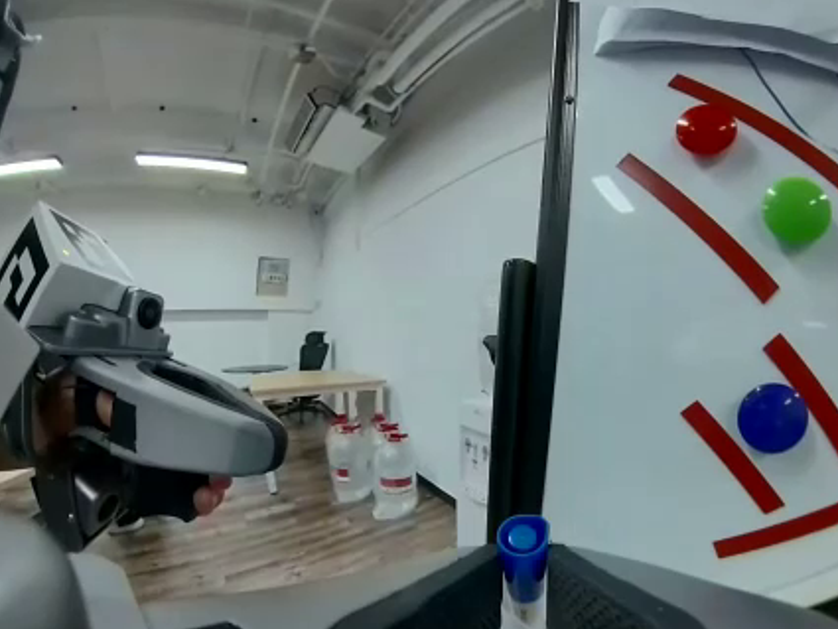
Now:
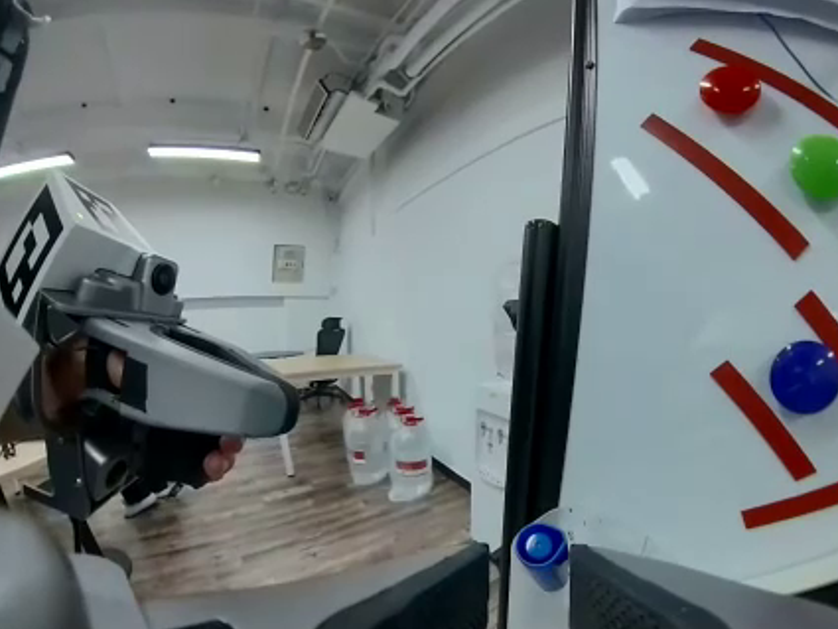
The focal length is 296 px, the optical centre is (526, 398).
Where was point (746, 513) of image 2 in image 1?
[717, 544]
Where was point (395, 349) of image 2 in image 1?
[379, 365]
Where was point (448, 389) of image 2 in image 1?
[433, 405]
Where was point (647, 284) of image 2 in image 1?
[621, 326]
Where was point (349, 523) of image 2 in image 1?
[333, 542]
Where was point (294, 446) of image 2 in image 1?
hidden
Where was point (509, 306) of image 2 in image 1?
[488, 341]
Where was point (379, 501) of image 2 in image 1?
[363, 519]
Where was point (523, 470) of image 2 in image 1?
[504, 498]
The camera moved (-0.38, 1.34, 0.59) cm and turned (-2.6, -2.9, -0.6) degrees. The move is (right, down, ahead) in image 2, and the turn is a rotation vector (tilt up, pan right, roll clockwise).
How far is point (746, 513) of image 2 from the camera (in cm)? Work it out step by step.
In image 1: (717, 544)
Lens distortion: too large to triangulate
Estimated depth ≈ 11.8 cm
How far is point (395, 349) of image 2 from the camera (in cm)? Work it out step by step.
In image 1: (379, 365)
Lens distortion: too large to triangulate
Estimated depth ≈ 249.0 cm
